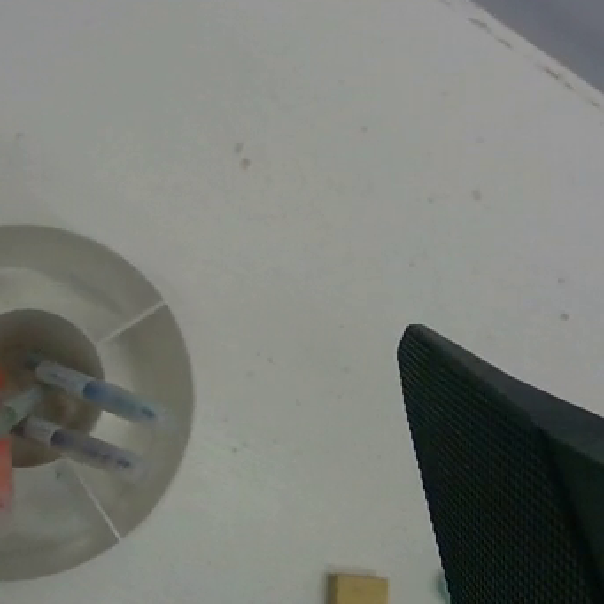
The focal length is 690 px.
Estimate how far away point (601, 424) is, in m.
0.097
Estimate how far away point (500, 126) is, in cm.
53.3
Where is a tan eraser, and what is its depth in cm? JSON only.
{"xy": [358, 597], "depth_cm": 38.8}
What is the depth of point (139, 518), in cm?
28.9
